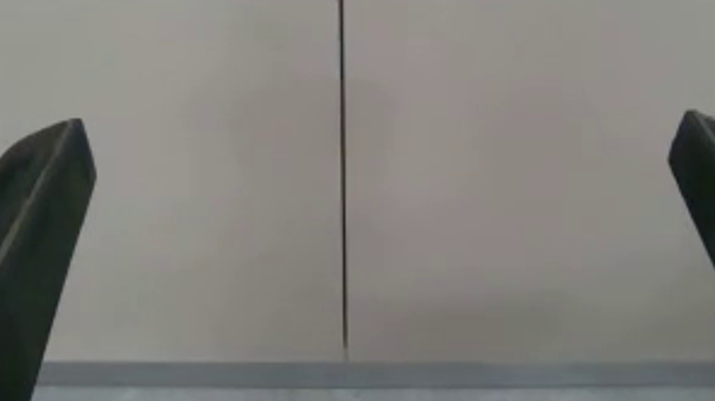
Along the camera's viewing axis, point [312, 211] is sixty-four centimetres out.
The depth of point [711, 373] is eighty-five centimetres.
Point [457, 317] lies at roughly seventy-three centimetres from the camera.
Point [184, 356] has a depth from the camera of seventy-six centimetres.
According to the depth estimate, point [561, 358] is seventy-seven centimetres from the camera.
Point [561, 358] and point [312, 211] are thirty centimetres apart.
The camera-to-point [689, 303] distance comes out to seventy-two centimetres.
